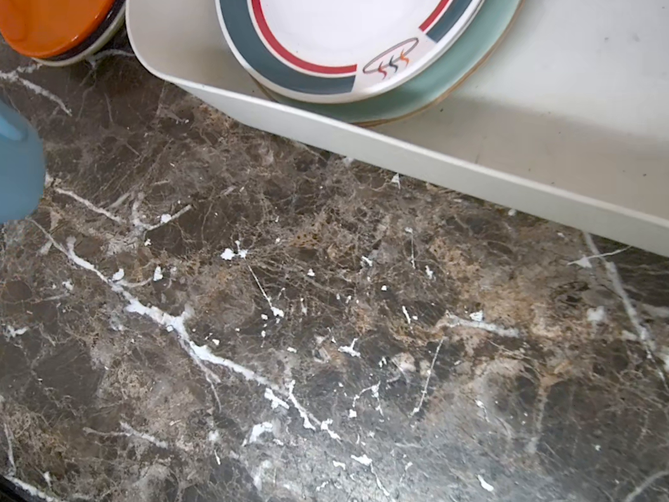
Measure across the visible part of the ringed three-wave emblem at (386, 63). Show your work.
Physical size ≈ 2.9 cm
Edge pixels: (370, 74), (416, 46)
Apparent size = √((416 - 370)² + (74 - 46)²) = 54 px
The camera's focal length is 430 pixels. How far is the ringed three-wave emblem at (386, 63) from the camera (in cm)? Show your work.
Depth = focal length × physical size / apparent size = 430 × 2.9 / 54 = 23.1 cm
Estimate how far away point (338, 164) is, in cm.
27.8
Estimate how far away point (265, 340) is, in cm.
28.5
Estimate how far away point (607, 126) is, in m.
0.226
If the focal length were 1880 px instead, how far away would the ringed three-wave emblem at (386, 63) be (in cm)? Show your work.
Depth = focal length × physical size / apparent size = 1880 × 2.9 / 54 = 101.0 cm
